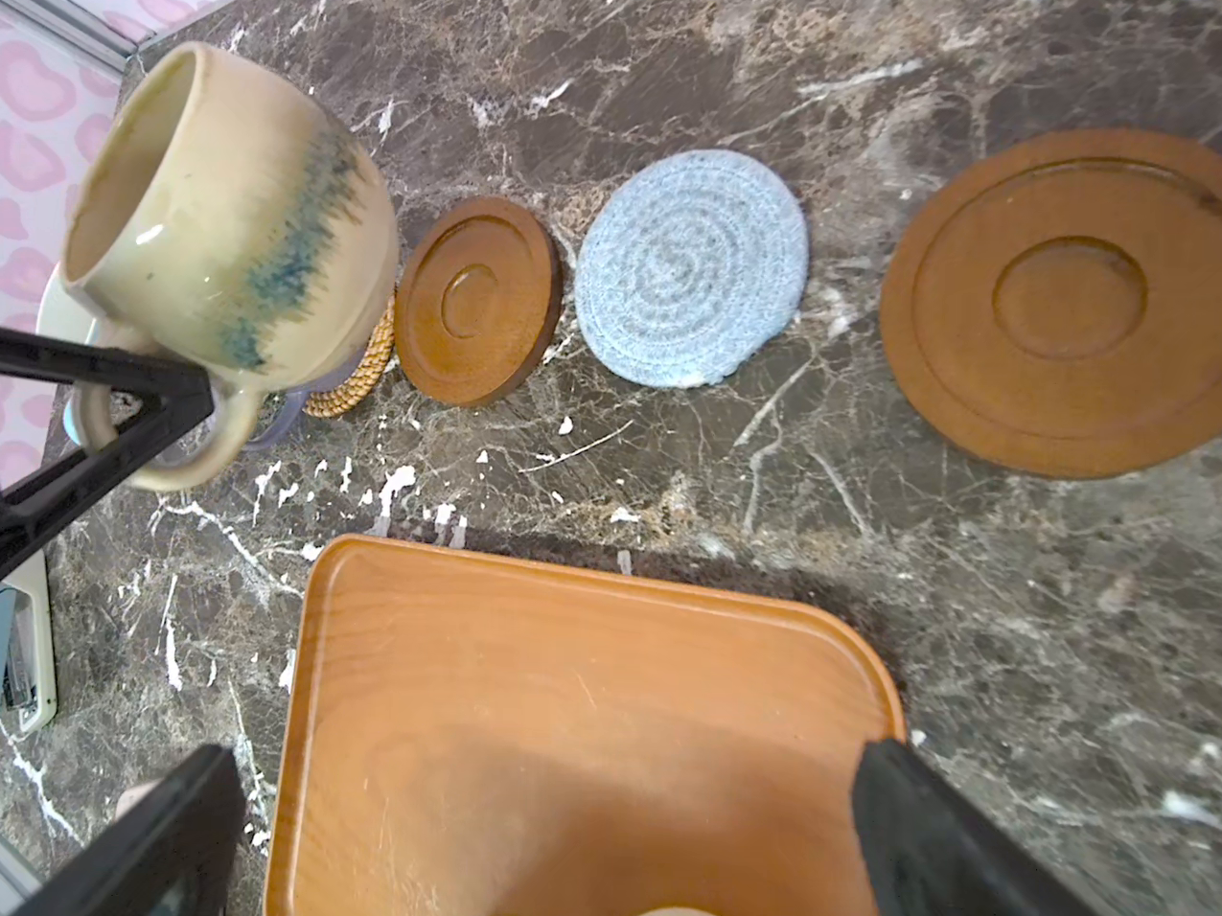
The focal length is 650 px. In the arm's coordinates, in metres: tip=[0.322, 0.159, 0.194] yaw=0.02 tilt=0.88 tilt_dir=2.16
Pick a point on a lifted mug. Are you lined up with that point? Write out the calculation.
Lifted mug: pixel (225, 233)
Going straight down, the gripper lands at: (798, 653)
Error right in the picture ≈ -0.107 m
Error up in the picture ≈ 0.115 m
Picture right, in the arm's axes = (cos(yaw), sin(yaw)) = (cos(0.02), sin(0.02)) = (1.000, 0.020)
Picture up, in the arm's axes = (-sin(yaw), cos(yaw)) = (-0.020, 1.000)
Move = error right × picture right + error up × picture up = -0.107 × (1.000, 0.020) + 0.115 × (-0.020, 1.000) = (-0.109, 0.113) m
New position = tip + move = (0.322, 0.159) + (-0.109, 0.113) = (0.213, 0.272) m
Length of the move = √((-0.109)² + 0.113²) = 0.157 m
Lined up (within 0.02 m)? 0.157 ≥ 0.02, so no
